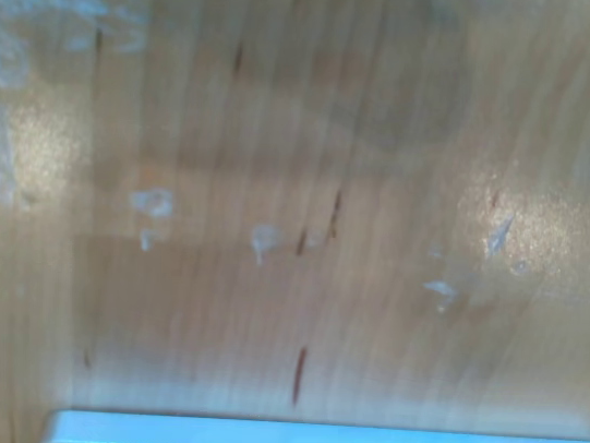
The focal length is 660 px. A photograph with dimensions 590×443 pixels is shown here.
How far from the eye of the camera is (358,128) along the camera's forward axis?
11.2cm

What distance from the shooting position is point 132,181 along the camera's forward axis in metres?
0.12

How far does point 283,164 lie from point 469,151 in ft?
0.11

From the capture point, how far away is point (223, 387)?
0.14 metres

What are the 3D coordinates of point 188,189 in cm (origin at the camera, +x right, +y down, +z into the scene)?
(-1.8, -0.6, 11.6)

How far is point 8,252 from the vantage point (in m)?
0.12

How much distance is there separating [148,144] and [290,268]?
0.04m

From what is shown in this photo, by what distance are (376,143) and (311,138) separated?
0.45 inches

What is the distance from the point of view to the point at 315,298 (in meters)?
0.13

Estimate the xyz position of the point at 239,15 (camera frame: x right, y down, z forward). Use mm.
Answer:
(-8, -31, 100)

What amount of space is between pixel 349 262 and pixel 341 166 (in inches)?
0.82

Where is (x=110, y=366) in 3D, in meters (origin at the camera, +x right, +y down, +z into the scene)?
(-0.037, 0.029, 0.137)

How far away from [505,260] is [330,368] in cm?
4.3

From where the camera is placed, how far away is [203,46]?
0.10 metres

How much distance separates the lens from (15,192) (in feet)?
0.38

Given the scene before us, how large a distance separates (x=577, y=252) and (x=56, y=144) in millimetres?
97

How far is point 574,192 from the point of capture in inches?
4.74

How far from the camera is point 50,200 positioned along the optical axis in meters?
0.12
